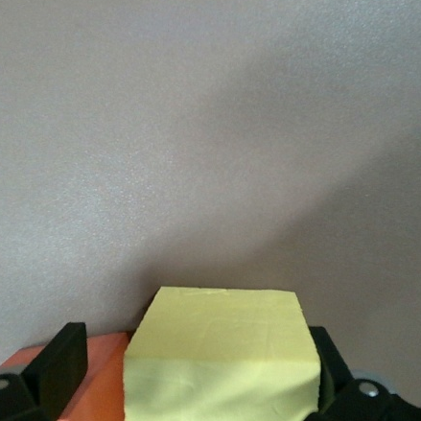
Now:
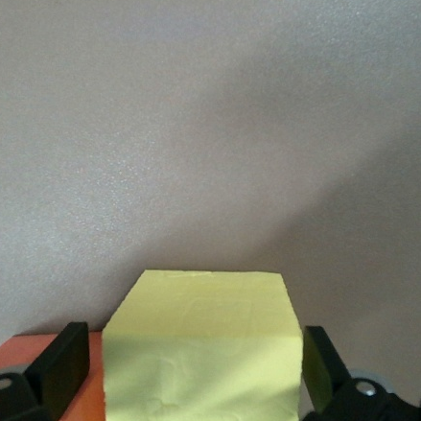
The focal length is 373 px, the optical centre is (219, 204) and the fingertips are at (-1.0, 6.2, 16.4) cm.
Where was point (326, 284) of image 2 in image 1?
[330, 285]
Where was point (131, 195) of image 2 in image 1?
[134, 198]
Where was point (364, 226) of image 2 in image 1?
[368, 229]
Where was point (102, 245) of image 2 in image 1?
[105, 248]
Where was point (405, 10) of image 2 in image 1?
[408, 13]
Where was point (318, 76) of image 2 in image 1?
[320, 80]
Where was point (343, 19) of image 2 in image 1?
[346, 23]
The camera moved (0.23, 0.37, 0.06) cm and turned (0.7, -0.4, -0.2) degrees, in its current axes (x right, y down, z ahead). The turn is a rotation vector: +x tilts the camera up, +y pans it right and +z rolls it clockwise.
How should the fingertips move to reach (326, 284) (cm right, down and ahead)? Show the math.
Match in image 1: (330, 285)
Lens distortion: small
Without the rotation = (330, 285) rotated by (-0.7, 0.4, 0.2) degrees = (333, 290)
Disparity in x = 333 - 326 = 7 px, too small to triangulate
Depth ≈ 17.1 cm
Right of the camera = (x - centre x) · depth / focal length = (326 - 219) · 17.1 / 373 = 4.9 cm
Down from the camera = (y - centre y) · depth / focal length = (284 - 204) · 17.1 / 373 = 3.7 cm
From the fingertips = (right, down, depth) - fingertips = (4.9, 3.7, 17.1) - (-1.0, 6.2, 16.4) = (5.9, -2.5, 0.7) cm
Would closing now pinch that exact spot? no
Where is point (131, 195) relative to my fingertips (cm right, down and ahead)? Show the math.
Match in image 1: (134, 198)
Lens distortion: small
Without the rotation = (134, 198) rotated by (-0.7, 0.4, 0.2) degrees = (137, 202)
Disparity in y = 202 - 195 = 7 px, too small to triangulate
Depth ≈ 16.9 cm
Right of the camera = (x - centre x) · depth / focal length = (131 - 219) · 16.9 / 373 = -4.0 cm
Down from the camera = (y - centre y) · depth / focal length = (195 - 204) · 16.9 / 373 = -0.4 cm
From the fingertips = (right, down, depth) - fingertips = (-4.0, -0.4, 16.9) - (-1.0, 6.2, 16.4) = (-3.0, -6.6, 0.5) cm
Would closing now pinch that exact spot? no
